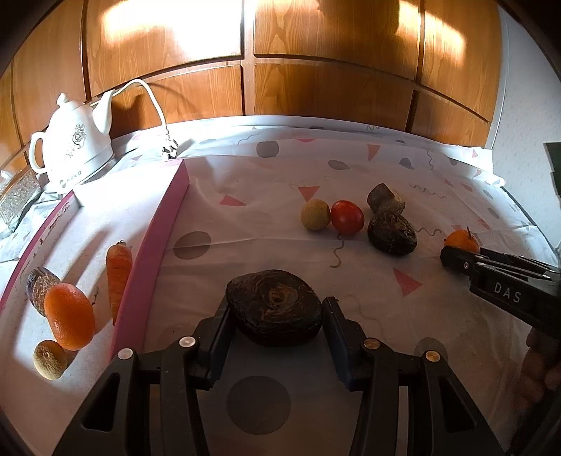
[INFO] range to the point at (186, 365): 62 millimeters
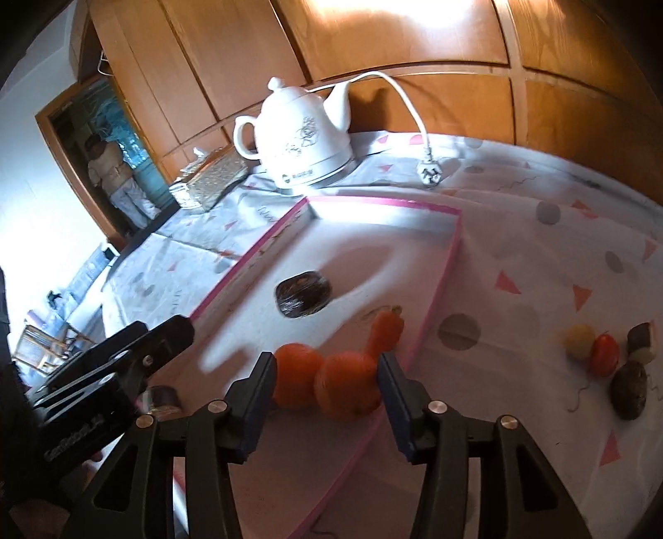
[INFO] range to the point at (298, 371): 139 millimeters
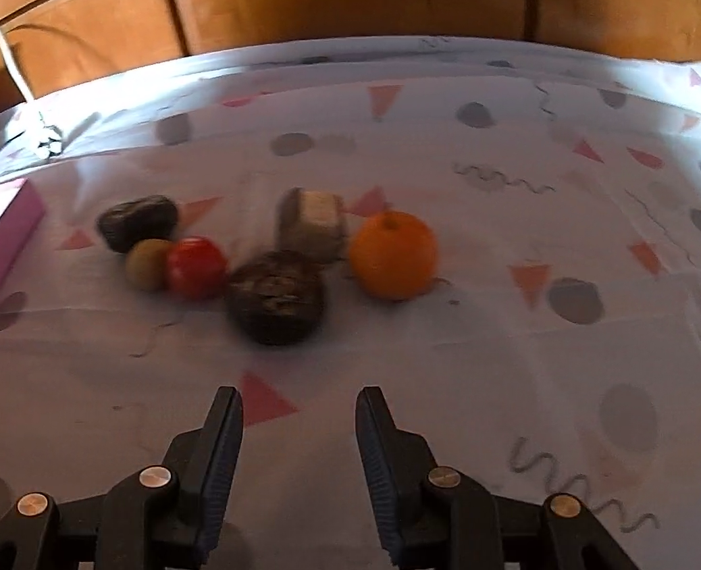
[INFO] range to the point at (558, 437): 135 millimeters
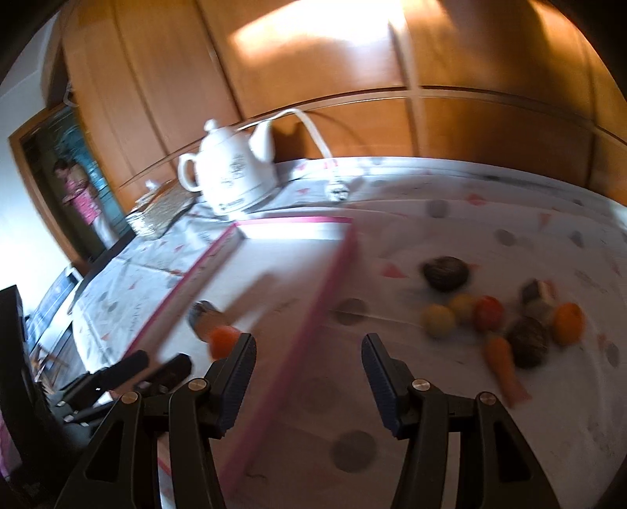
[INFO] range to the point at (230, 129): 375 millimeters
